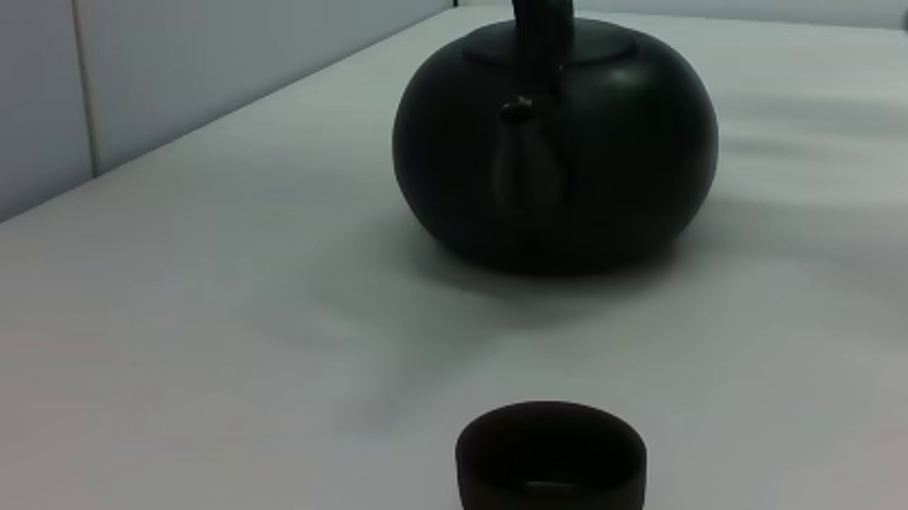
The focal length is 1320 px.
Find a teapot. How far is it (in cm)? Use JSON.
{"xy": [556, 149], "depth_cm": 48.5}
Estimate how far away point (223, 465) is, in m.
0.419
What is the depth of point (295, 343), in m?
0.496
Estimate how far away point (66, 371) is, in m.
0.487
